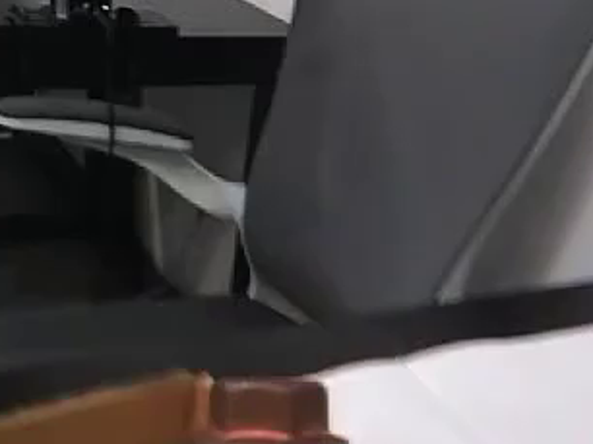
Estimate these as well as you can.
### Which is further into the scene, the spot at (570, 328) or the grey office chair at (450, 92)?
the grey office chair at (450, 92)

### Depth to the spot at (287, 348), please. Roughly is fine. Don't use digits.
five hundred ninety-eight millimetres

### Which is closest to the camera between the spot at (586, 41) and the spot at (47, 293)?
the spot at (586, 41)

### Hey, which is nearer the camera, the spot at (146, 278) or the spot at (435, 144)?
the spot at (435, 144)

### How far from the camera would you say the spot at (200, 103) is? Roughly is fine. Don't use digits.
one thousand three hundred eighty-eight millimetres

